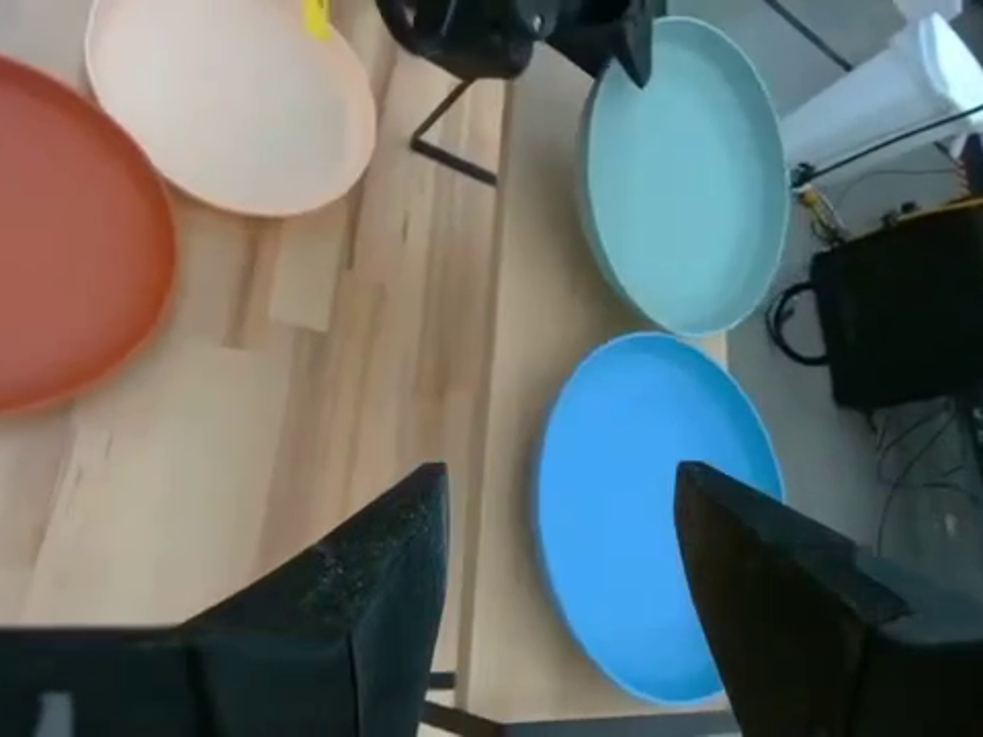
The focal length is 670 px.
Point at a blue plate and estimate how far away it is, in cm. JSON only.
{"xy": [656, 410], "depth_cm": 39.3}
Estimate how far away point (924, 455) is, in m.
2.537
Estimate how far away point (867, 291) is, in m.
2.210
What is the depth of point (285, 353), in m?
0.437
